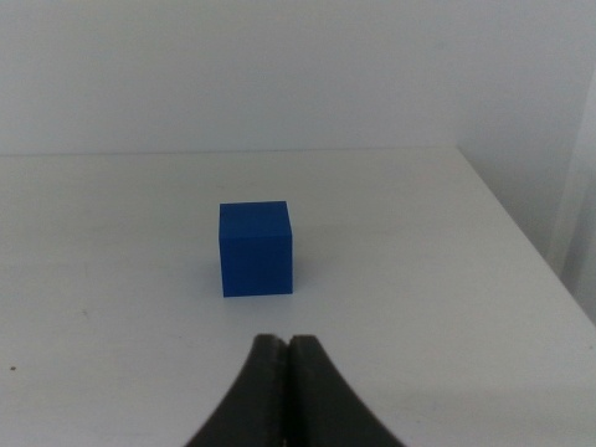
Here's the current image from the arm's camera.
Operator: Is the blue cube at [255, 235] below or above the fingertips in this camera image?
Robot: above
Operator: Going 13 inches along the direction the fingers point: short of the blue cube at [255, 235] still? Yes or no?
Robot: no
